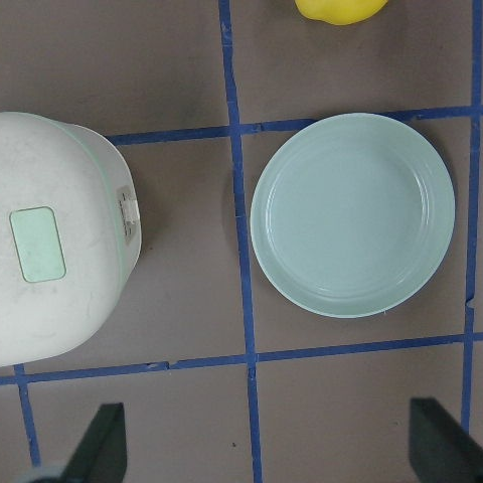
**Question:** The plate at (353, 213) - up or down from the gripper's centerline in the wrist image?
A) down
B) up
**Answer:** B

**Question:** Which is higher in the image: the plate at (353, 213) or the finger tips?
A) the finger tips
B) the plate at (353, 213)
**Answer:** B

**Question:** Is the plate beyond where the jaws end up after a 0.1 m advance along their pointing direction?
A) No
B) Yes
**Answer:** B

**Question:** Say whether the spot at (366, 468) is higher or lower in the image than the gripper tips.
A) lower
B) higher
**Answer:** A

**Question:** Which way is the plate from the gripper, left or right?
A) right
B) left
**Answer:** A

